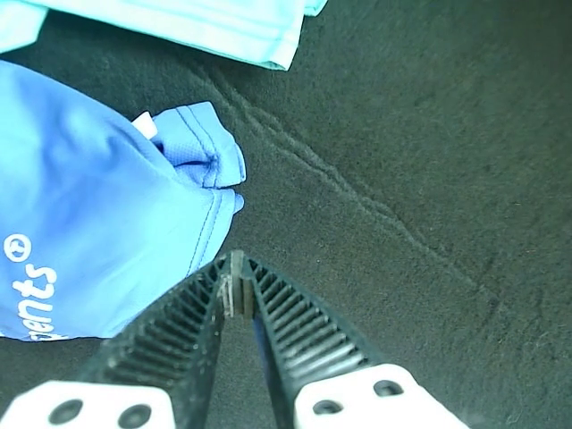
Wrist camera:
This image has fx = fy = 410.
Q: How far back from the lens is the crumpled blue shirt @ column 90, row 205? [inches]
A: The camera sees the crumpled blue shirt @ column 90, row 205 at a depth of 7.0 inches.
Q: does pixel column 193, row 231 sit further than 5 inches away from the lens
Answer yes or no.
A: yes
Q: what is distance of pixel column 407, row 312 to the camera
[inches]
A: From the lens, pixel column 407, row 312 is about 10.3 inches away.
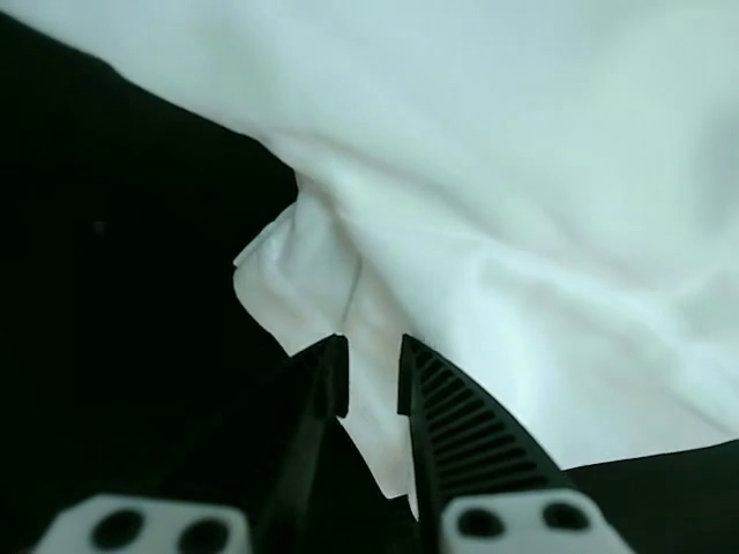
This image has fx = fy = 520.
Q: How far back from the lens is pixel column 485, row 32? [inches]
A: The camera sees pixel column 485, row 32 at a depth of 4.6 inches.
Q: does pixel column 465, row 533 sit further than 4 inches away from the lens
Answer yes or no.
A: no
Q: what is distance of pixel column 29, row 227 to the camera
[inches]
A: From the lens, pixel column 29, row 227 is about 5.7 inches away.
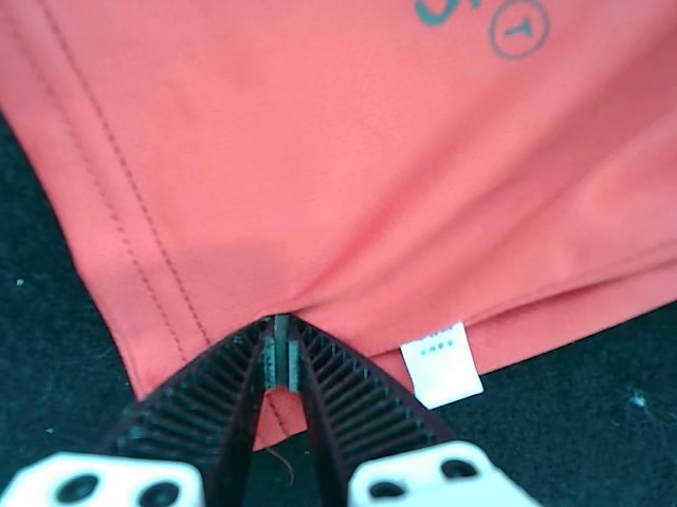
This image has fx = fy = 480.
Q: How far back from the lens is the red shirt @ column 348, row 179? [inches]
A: The camera sees the red shirt @ column 348, row 179 at a depth of 5.0 inches.
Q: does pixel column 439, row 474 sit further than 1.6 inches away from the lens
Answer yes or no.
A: yes
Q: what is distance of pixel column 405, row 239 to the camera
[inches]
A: From the lens, pixel column 405, row 239 is about 5.2 inches away.
